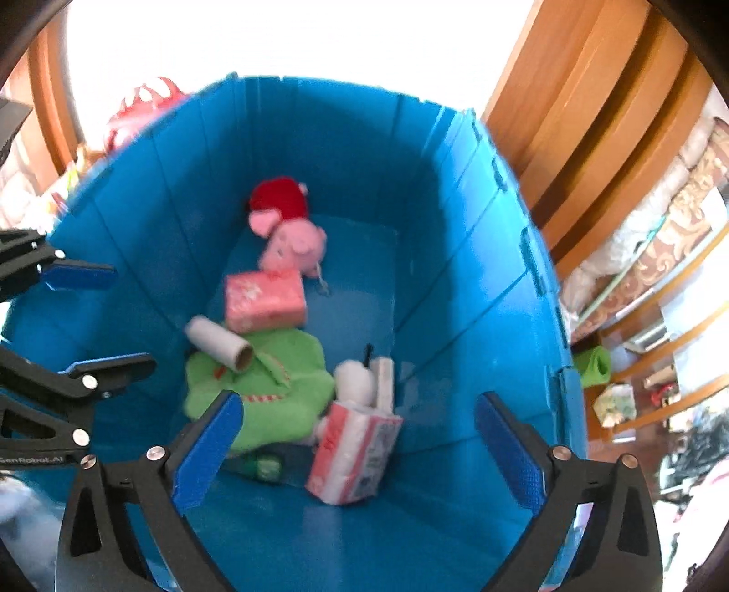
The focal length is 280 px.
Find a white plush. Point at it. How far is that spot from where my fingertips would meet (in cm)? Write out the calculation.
Where the fingertips would meet: pixel (363, 384), depth ≈ 12.9 cm
White plush: pixel (358, 380), depth ≈ 36.1 cm
Ahead = object depth - fingertip depth = 36.1 - 12.9 = 23.2 cm
Right of the fingertips ≈ -0.5 cm
Down from the fingertips ≈ 6.0 cm
Distance = sqrt(ahead^2 + right^2 + down^2) = sqrt(23.2^2 + (-0.5)^2 + 6.0^2) = 24.0 cm
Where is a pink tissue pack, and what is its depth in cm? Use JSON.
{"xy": [264, 298], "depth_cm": 38.8}
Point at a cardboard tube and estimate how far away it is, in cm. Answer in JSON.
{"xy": [219, 342], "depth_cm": 33.8}
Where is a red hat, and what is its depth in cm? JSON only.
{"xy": [281, 198], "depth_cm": 45.2}
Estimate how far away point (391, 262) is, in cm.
51.9
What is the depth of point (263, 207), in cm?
43.7
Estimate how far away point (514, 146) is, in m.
0.485
